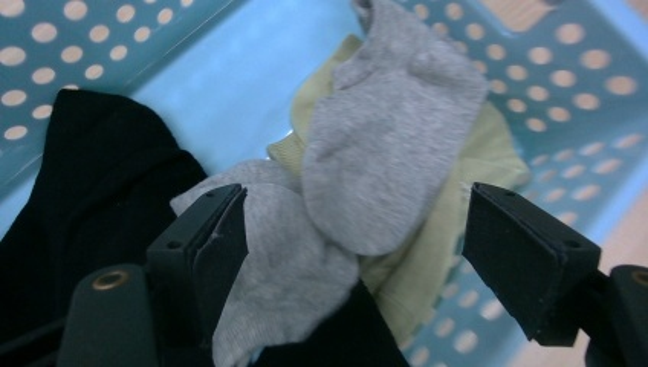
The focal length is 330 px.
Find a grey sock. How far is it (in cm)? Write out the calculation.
Pixel: (392, 121)
Endpoints: (320, 101), (451, 165)
Size in pixels = √((451 - 320)² + (165 - 101)²) = 146 px
Real size ≈ 7.3 cm
Depth = focal length · real size / size in pixels = 330 · 7.3 / 146 = 16.5 cm
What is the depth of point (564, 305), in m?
0.07
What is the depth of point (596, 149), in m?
0.15
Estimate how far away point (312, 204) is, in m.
0.14
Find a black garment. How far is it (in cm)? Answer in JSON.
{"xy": [115, 170], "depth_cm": 15.6}
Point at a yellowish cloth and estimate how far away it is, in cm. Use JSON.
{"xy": [404, 274], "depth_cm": 16.2}
